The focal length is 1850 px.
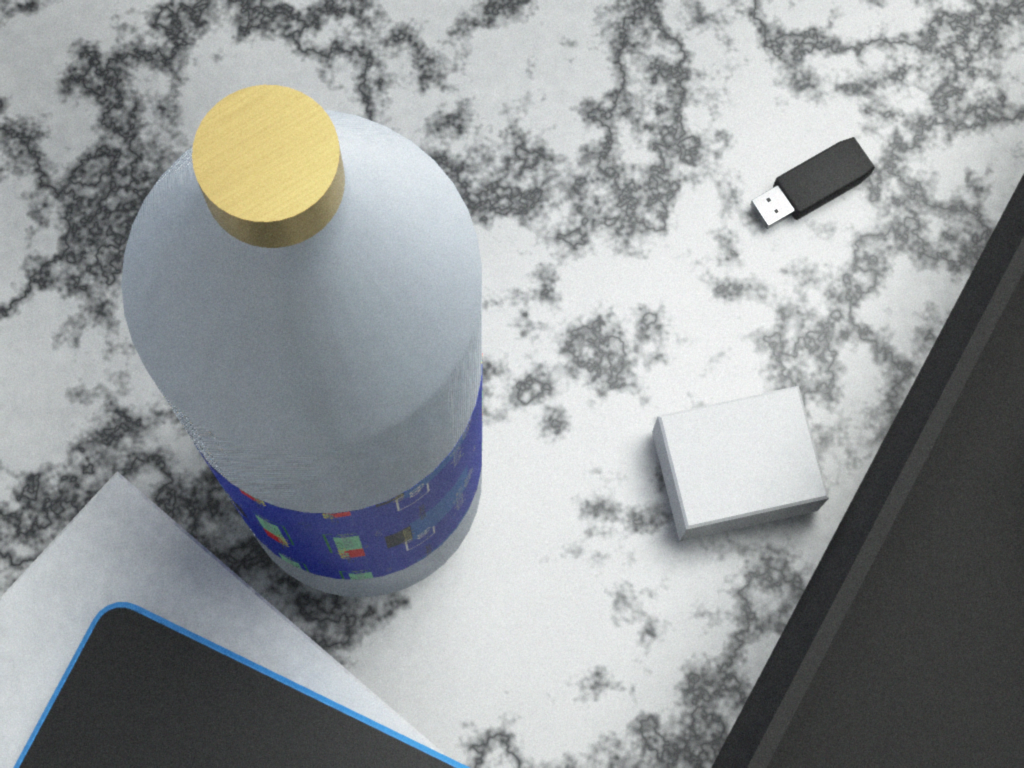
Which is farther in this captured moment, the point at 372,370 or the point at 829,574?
the point at 829,574

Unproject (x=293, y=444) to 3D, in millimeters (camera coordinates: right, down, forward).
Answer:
(-52, 14, 440)

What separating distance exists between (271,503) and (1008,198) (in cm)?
33.9

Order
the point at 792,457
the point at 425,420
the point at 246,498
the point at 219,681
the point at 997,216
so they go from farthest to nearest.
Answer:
the point at 997,216 > the point at 792,457 > the point at 219,681 > the point at 246,498 > the point at 425,420

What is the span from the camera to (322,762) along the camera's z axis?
1.905ft

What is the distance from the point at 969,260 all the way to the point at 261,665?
1.011ft

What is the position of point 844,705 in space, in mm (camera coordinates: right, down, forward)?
(118, 114, 656)

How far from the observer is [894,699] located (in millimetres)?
657

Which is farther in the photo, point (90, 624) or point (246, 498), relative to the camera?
point (90, 624)

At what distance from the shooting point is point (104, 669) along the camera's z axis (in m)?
0.587

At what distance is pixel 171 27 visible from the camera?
724mm

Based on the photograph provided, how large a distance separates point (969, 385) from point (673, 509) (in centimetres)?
12.1

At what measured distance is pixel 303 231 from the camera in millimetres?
384

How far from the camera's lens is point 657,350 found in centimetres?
69.2

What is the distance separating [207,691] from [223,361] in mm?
194

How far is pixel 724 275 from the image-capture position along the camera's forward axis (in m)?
0.700

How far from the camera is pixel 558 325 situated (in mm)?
694
